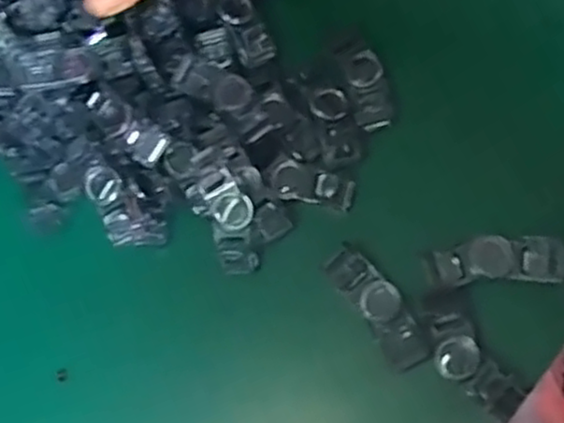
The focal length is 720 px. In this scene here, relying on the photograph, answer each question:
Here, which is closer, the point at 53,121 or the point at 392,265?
the point at 392,265

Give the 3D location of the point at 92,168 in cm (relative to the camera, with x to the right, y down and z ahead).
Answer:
(-9.5, -2.1, 36.0)

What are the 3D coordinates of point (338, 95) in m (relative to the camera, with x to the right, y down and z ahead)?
(0.027, -0.056, 0.350)

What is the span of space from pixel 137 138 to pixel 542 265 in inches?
7.62

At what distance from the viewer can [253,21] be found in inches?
14.69

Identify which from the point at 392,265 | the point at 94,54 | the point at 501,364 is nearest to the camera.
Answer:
the point at 501,364

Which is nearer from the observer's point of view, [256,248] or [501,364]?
[501,364]

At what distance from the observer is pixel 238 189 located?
1.092 feet

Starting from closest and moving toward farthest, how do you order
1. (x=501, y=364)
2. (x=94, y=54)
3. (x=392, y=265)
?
(x=501, y=364)
(x=392, y=265)
(x=94, y=54)

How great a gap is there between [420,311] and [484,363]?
3.4 cm

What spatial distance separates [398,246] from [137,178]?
0.131m

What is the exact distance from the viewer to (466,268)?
31.7 centimetres

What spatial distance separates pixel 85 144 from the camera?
363mm

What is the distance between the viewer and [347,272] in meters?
0.325

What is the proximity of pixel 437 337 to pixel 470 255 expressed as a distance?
3.9cm

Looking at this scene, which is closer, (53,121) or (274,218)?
(274,218)

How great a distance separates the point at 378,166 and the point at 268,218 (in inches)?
2.29

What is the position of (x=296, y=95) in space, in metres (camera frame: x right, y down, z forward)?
(0.007, -0.057, 0.353)

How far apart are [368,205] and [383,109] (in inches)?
1.87

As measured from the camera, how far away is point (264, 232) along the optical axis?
1.119 ft

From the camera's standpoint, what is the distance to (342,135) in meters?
0.344

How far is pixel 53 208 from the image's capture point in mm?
372

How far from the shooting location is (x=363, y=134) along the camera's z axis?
0.348m
